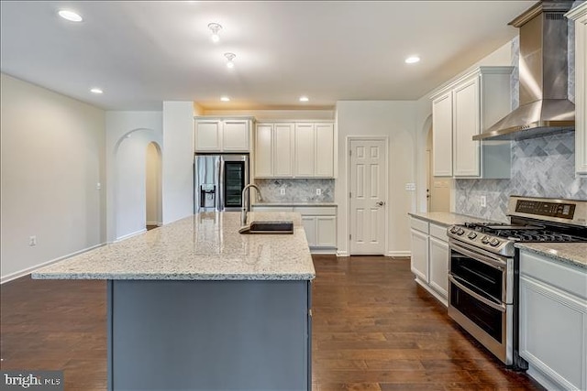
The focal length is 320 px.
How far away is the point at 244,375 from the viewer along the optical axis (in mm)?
1393

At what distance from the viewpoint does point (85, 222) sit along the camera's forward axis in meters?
5.79

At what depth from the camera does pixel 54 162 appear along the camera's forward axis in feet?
16.5

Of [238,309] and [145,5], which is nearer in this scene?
[238,309]

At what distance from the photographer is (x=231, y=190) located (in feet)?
17.8

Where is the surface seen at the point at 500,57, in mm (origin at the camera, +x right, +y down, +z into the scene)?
(2161, -1447, 3346)

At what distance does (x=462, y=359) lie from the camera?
236 cm

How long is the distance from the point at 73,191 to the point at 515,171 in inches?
250

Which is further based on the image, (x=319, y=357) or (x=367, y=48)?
(x=367, y=48)

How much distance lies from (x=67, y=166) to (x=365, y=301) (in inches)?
203

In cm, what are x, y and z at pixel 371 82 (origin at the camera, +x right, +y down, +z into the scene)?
(111, -160, 453)

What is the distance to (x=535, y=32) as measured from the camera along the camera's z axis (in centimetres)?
262

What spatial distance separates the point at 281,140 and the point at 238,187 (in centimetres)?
118

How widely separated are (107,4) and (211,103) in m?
3.19

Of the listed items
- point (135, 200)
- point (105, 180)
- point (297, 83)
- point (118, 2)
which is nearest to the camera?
point (118, 2)

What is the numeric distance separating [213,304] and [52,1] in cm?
270

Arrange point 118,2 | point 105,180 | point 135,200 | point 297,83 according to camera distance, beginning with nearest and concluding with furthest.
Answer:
1. point 118,2
2. point 297,83
3. point 105,180
4. point 135,200

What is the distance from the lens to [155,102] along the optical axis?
18.4 feet

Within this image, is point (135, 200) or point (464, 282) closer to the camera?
point (464, 282)

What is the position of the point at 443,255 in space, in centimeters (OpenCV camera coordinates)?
(152, 61, 324)

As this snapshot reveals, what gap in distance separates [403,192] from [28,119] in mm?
5828

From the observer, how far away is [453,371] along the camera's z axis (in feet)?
7.24

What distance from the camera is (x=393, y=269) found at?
4.75 metres
